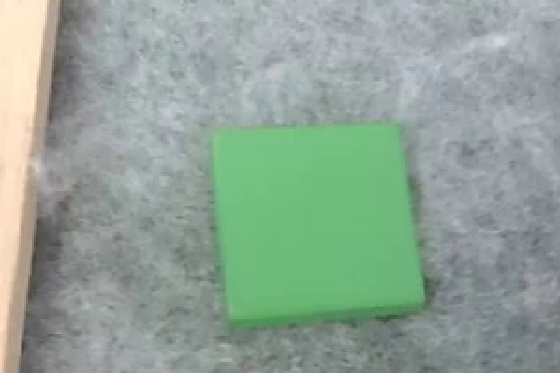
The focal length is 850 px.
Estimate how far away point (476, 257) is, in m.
0.168
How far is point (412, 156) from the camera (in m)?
0.170
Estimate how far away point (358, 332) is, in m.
0.159
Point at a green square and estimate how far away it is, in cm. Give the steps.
Position in the image: (319, 220)
Edge pixels: (215, 229), (415, 213)
Size in the image = sqrt((415 - 215)^2 + (229 - 213)^2) = 201 px
Real size: about 3.7 cm
Distance = focal length * real size / size in the image = 850 * 3.7 / 201 = 15.6 cm
